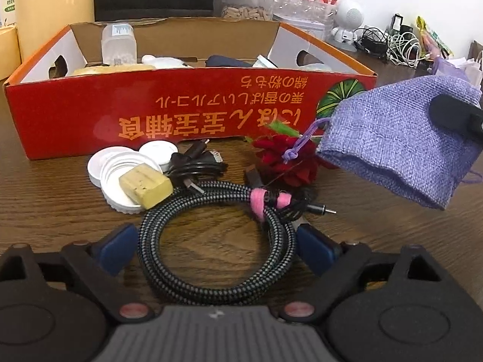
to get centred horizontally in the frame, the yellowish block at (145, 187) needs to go right.
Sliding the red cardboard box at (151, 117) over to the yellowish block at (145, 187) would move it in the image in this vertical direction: down.
